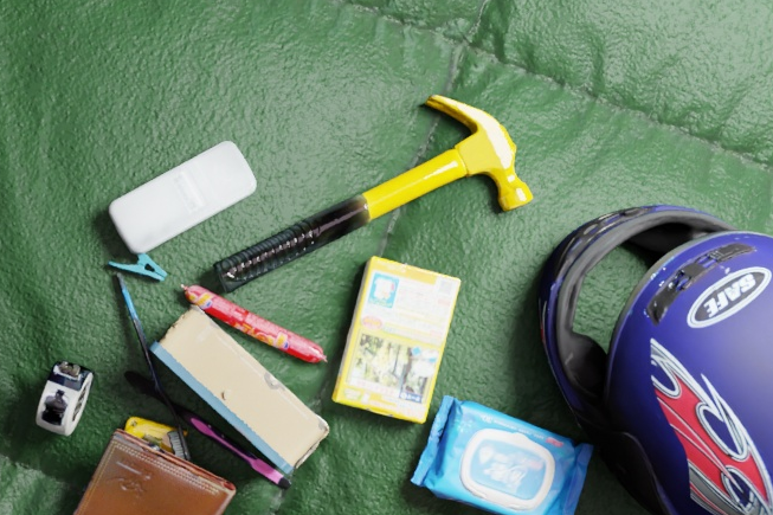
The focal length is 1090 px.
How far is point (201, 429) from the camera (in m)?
1.01
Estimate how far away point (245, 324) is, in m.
1.01
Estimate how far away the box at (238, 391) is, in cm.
98.3
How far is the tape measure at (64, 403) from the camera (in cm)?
98.9
